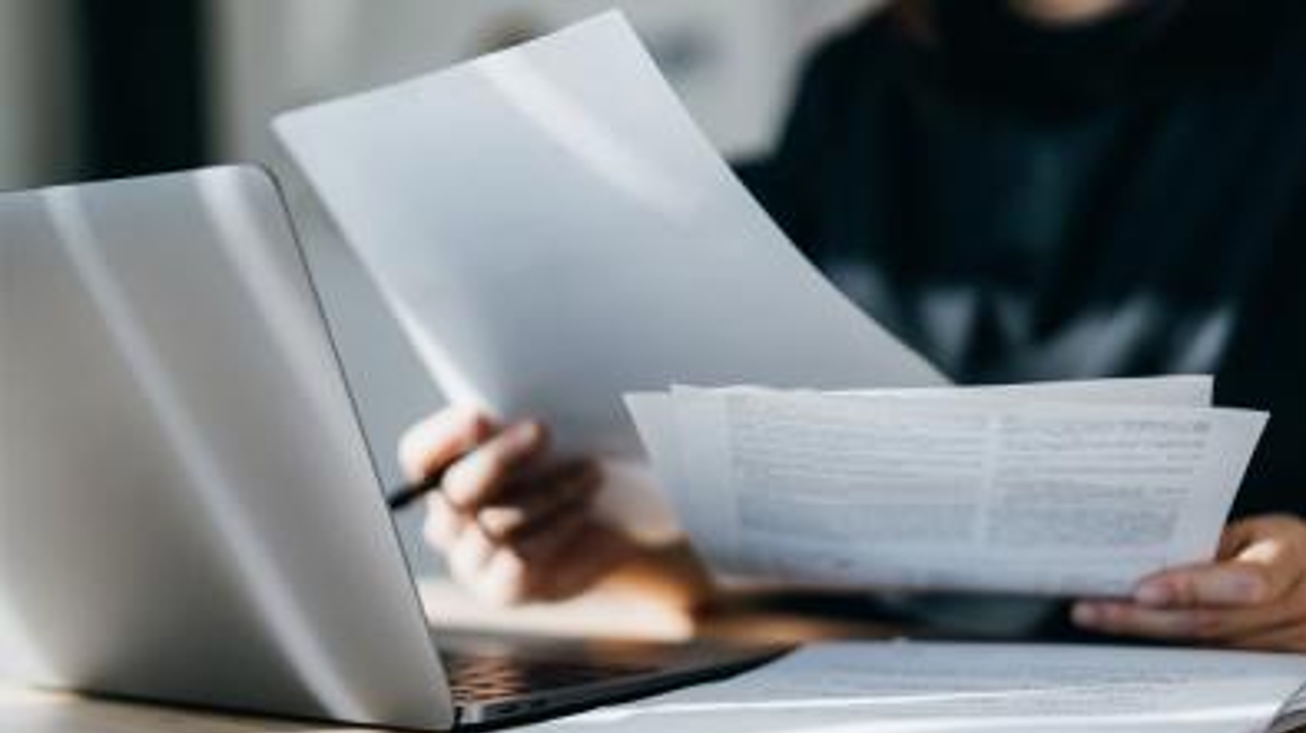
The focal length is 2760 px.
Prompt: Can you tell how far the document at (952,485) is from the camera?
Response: About 38.4 inches

